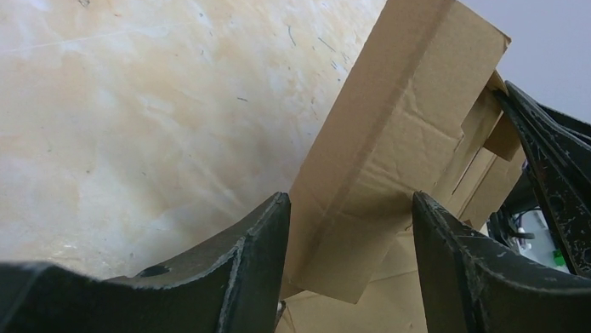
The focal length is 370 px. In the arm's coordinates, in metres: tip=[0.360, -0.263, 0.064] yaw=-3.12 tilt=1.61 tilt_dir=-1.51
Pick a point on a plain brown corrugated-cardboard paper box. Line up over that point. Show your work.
Plain brown corrugated-cardboard paper box: pixel (402, 137)
Where the gripper would land: (349, 200)
Offset right in the picture ~ -0.003 m
Offset up in the picture ~ 0.014 m
Picture right, in the arm's axes = (cos(yaw), sin(yaw)) = (cos(-3.12), sin(-3.12)) = (-1.000, -0.022)
Picture up, in the arm's axes = (-sin(yaw), cos(yaw)) = (0.022, -1.000)
Move = offset right * picture right + offset up * picture up = -0.003 * (-1.000, -0.022) + 0.014 * (0.022, -1.000) = (0.003, -0.014) m
Target = tip + move = (0.360, -0.263) + (0.003, -0.014) = (0.363, -0.277) m
Distance to move = sqrt(0.003**2 + (-0.014)**2) = 0.014 m
Lined up already (within 0.02 m)? 0.014 < 0.02, so yes
